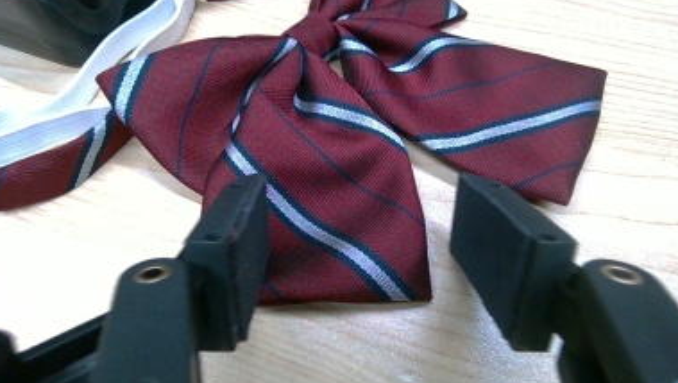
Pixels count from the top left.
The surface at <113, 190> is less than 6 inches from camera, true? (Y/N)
Y
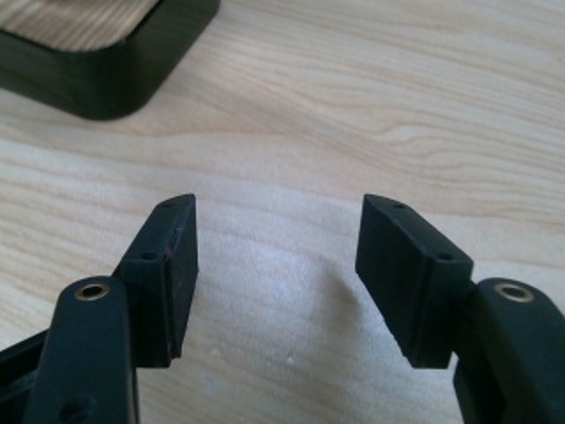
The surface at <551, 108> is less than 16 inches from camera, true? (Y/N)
Y
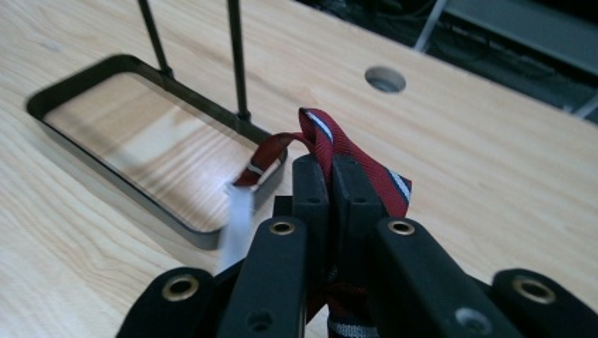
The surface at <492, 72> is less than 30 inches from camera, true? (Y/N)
N
